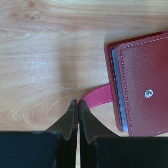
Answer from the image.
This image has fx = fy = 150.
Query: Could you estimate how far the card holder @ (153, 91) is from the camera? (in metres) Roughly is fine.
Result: Roughly 0.15 metres.
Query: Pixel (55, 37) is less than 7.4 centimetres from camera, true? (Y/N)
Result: N
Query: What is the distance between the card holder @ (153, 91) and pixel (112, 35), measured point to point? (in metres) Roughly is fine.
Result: Close to 0.07 metres.
